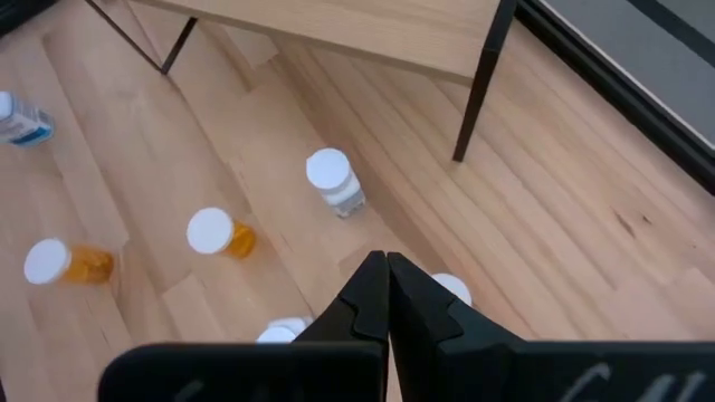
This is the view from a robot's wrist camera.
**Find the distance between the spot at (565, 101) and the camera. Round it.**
about 0.40m

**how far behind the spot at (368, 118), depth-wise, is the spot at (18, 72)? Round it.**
about 0.10m

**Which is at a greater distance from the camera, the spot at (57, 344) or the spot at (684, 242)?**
the spot at (57, 344)

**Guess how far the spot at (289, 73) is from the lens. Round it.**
about 0.45m

